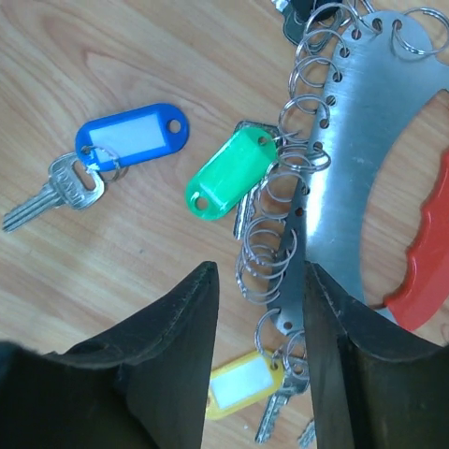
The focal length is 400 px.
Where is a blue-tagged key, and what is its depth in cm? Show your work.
Pixel: (123, 139)
Endpoints: (77, 152), (187, 123)
Size in pixels = sqrt((187 - 77)^2 + (152 - 123)^2) = 114 px
Real size ≈ 4.9 cm
Depth = focal length * real size / size in pixels = 400 * 4.9 / 114 = 17.2 cm
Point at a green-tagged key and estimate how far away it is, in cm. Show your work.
Pixel: (233, 172)
Endpoints: (194, 213), (269, 133)
Size in pixels = sqrt((269 - 194)^2 + (213 - 133)^2) = 110 px
Real size ≈ 5.0 cm
Depth = focal length * real size / size in pixels = 400 * 5.0 / 110 = 18.2 cm
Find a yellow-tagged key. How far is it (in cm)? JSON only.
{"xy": [249, 378], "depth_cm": 20.1}
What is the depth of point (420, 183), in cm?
18.5
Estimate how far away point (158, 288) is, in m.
0.194
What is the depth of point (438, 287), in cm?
19.3
